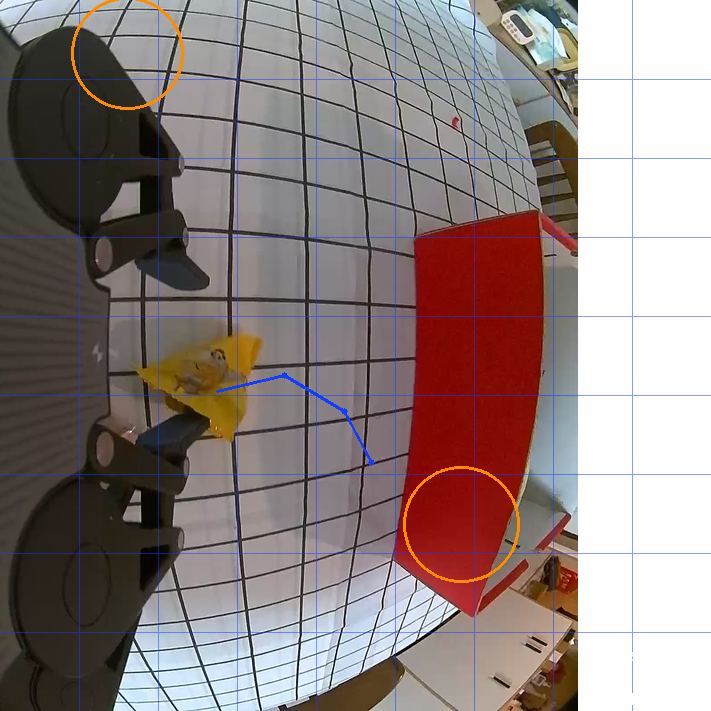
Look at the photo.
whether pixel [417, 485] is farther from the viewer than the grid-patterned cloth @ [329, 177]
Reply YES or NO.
YES

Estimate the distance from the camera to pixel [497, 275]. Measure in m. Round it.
0.16 meters

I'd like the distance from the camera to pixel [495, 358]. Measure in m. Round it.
0.16 meters

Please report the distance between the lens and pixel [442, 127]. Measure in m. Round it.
0.24 meters

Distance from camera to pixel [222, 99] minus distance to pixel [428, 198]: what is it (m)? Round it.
-0.07 meters

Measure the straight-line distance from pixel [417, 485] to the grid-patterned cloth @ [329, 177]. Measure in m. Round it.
0.23 meters

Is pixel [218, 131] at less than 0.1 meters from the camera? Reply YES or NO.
NO

